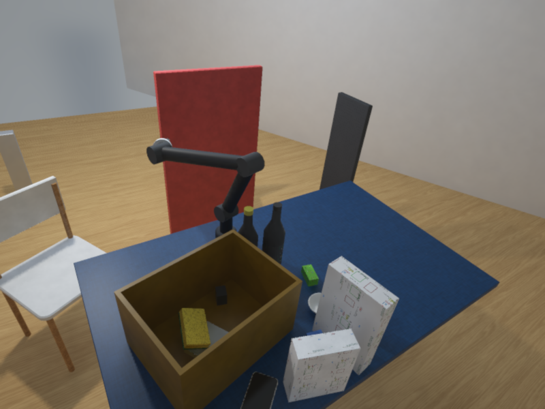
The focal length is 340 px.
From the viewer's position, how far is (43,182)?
171.5cm

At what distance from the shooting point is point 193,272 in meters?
1.06

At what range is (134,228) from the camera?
9.084 ft

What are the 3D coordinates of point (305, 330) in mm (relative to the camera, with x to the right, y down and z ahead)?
(105, 400, 1094)

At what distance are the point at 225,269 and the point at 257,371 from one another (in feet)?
1.15

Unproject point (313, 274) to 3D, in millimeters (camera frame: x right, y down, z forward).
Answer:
(148, 255, 1253)

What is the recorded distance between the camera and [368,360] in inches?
38.42

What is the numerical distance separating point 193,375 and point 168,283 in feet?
1.02

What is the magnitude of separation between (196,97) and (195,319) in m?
1.33

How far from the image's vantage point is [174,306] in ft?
3.52

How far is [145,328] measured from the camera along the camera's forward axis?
803 mm

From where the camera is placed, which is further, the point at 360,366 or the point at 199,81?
the point at 199,81

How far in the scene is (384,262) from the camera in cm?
138.6

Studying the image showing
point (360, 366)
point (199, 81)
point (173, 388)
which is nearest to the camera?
point (173, 388)

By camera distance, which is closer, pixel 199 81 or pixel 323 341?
pixel 323 341

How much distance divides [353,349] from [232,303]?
46.3cm

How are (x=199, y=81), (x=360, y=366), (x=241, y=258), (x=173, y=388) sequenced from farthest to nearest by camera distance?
1. (x=199, y=81)
2. (x=241, y=258)
3. (x=360, y=366)
4. (x=173, y=388)

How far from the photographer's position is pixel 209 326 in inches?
41.26

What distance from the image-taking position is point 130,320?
2.844ft

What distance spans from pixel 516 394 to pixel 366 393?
0.86m

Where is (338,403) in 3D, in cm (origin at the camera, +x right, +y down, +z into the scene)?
(34.5, 103.2, 178.5)

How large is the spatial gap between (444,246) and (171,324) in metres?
1.17
